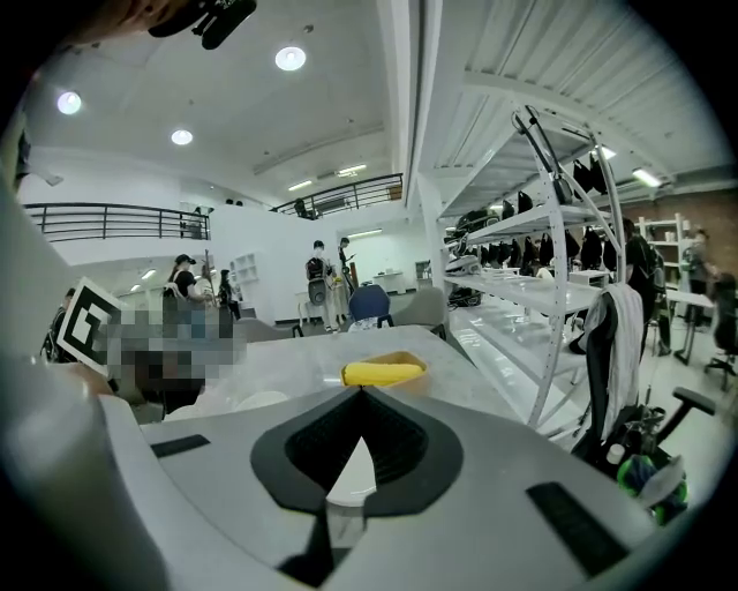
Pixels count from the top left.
Depth estimate for the point at column 445, row 188, please.
=> roughly 2.67 m
Relative to the camera, is the point at column 436, row 239 nearer than the point at column 317, row 179? Write 1 for yes and 0 for no.
=> 1
closest to cam between the point at column 479, row 329 and the point at column 358, row 214?
=> the point at column 479, row 329
Please tell me the depth of the point at column 406, row 311 as seen from the camera.
=> roughly 1.27 m
